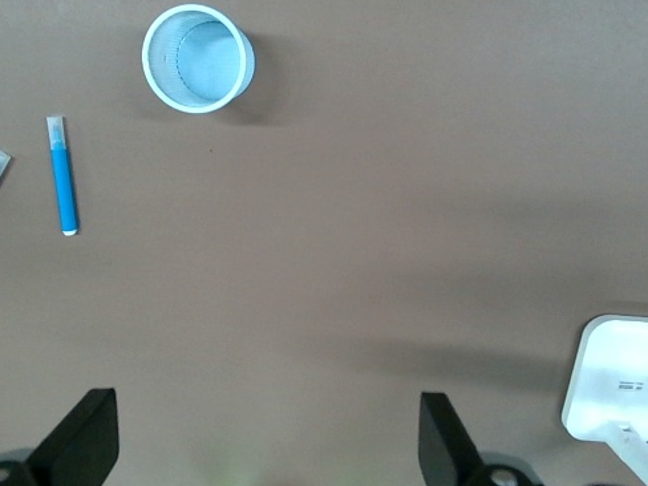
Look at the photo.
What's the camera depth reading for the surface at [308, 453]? 26.8 inches
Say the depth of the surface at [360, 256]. 23.4 inches
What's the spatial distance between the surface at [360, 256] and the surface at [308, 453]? 11.0 inches
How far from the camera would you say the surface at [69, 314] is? 24.2 inches
